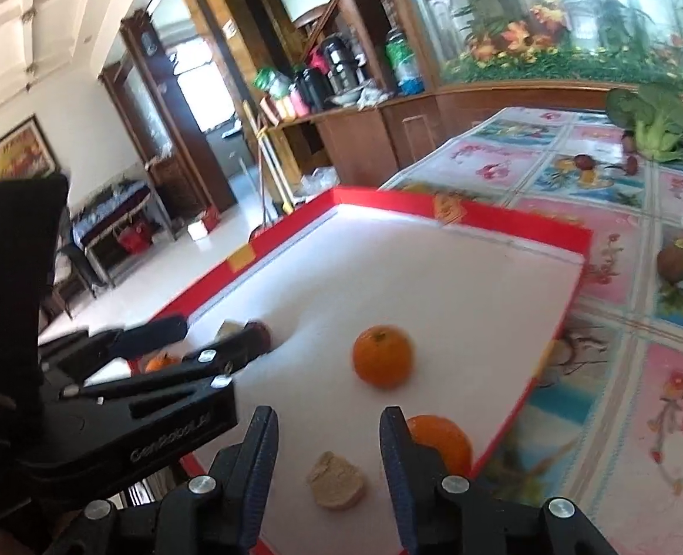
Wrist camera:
depth of the spot at pixel (181, 153)
Give it in centimeters. Seen from the camera, the spot at pixel (181, 153) lies at a depth of 333.4 centimetres.
Could you tell me how far apart the spot at pixel (178, 111) and the spot at pixel (181, 153) really are, in centimeters? The distance from the spot at pixel (178, 111) to the spot at pixel (181, 153) is 45.9 centimetres.
between the spot at pixel (275, 535) and the spot at pixel (467, 300) which is further from camera In terms of distance to the camera, between the spot at pixel (275, 535) and the spot at pixel (467, 300) the larger belongs to the spot at pixel (467, 300).
Depth of the spot at pixel (178, 111) from the viewer, in centimeters? The distance between the lens and the spot at pixel (178, 111) is 309.6 centimetres.
distance camera the spot at pixel (334, 522)
Give it in centimeters. The photo places the spot at pixel (334, 522) at a depth of 12.7 centimetres.
Estimate the camera's range to the spot at pixel (232, 157). Give it in centimeters. Looking through the camera, the spot at pixel (232, 157) is about 418.5 centimetres away.
Distance of the spot at pixel (189, 317) from camera < 13 centimetres? Nope
